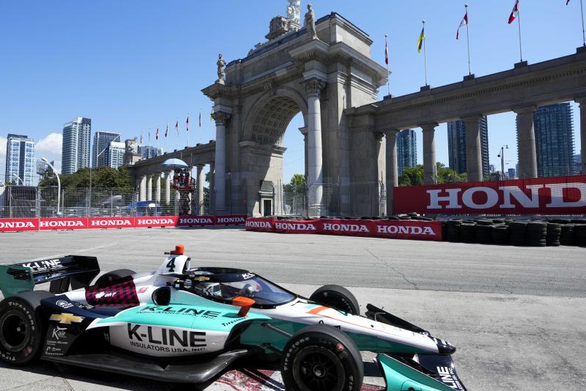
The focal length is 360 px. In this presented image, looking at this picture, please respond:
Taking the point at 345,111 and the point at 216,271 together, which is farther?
the point at 345,111

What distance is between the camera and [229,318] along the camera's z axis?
13.1 ft

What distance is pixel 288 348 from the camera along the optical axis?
345cm

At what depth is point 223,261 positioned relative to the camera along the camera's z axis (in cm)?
1183

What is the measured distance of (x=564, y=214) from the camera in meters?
21.0

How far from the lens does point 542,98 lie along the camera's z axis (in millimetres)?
24469

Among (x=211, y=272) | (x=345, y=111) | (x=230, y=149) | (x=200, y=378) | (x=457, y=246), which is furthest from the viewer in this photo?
(x=230, y=149)

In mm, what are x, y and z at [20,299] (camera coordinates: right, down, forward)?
(-3381, 1285, 4304)

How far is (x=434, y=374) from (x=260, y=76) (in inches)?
1492

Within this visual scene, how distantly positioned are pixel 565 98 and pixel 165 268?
1101 inches

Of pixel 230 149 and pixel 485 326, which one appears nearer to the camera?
pixel 485 326

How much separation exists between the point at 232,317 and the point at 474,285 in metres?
6.59

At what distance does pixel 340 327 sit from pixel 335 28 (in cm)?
3388

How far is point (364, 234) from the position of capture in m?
21.8

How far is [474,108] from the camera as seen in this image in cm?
2715

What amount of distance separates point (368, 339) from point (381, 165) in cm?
3127

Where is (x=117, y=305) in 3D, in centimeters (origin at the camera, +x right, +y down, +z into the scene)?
(-225, 141, 452)

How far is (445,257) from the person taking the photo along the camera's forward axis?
12799mm

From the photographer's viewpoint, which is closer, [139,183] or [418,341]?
[418,341]

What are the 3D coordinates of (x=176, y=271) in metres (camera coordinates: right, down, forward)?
(-1.57, 1.01, 4.74)

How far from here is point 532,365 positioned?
4.36 meters

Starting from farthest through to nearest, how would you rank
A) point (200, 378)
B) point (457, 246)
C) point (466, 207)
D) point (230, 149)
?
point (230, 149), point (466, 207), point (457, 246), point (200, 378)

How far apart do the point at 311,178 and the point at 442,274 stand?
849 inches
